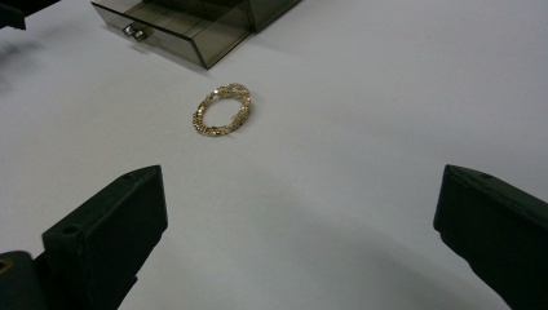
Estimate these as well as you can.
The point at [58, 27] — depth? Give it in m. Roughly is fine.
~0.41 meters
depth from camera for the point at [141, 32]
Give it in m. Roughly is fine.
~0.29 meters
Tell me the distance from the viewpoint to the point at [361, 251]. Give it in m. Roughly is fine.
~0.13 meters
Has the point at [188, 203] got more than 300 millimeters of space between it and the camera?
no
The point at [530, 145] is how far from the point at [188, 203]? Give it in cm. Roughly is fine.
~19 centimeters
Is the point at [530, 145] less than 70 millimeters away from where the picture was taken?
no
